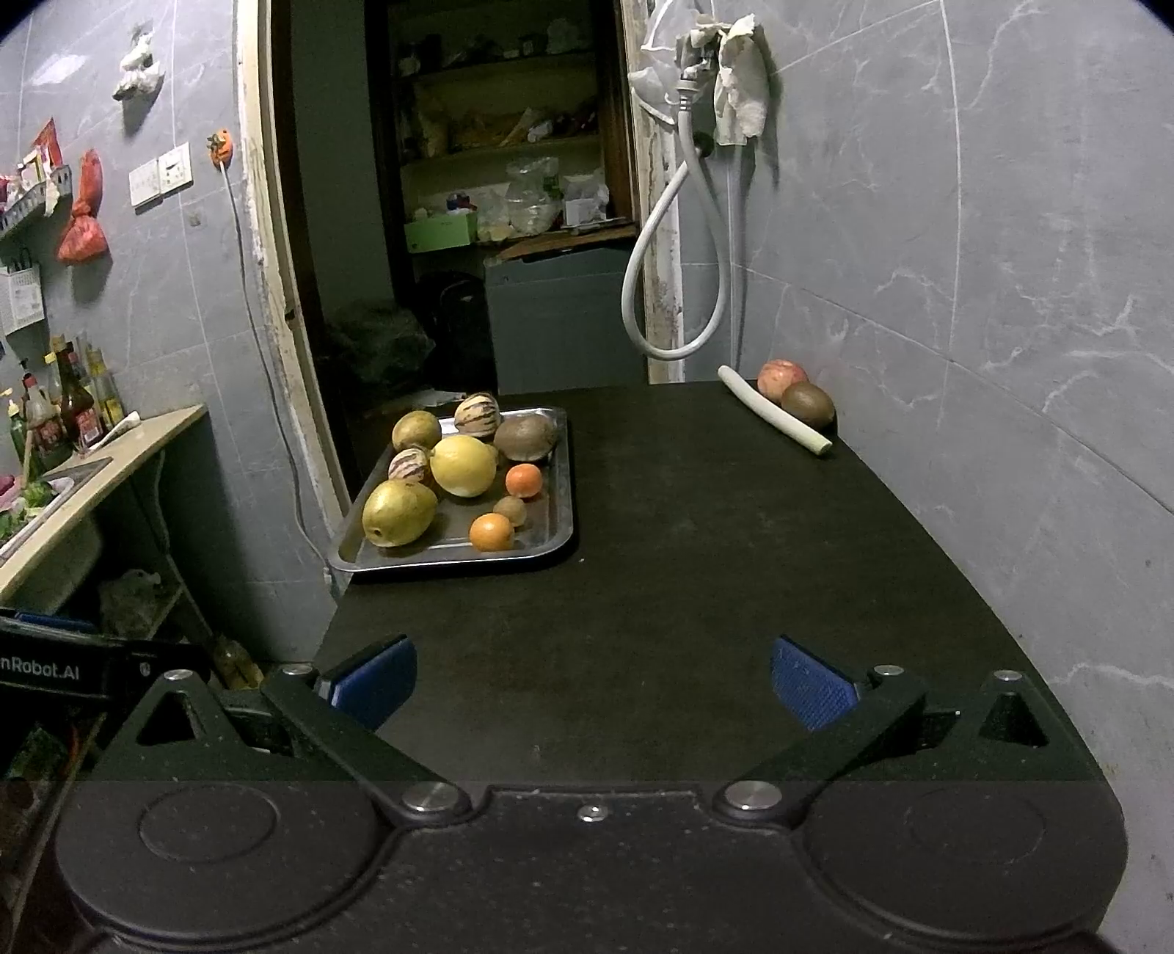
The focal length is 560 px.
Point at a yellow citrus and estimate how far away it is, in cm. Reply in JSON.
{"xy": [461, 464], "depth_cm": 47.9}
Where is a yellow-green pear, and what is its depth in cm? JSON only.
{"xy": [398, 511], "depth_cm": 42.0}
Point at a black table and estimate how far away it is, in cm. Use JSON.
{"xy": [698, 551], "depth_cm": 41.3}
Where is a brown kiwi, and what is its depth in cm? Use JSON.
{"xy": [807, 404], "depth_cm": 56.6}
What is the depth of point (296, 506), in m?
1.08
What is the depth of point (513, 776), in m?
0.26
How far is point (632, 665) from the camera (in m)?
0.32
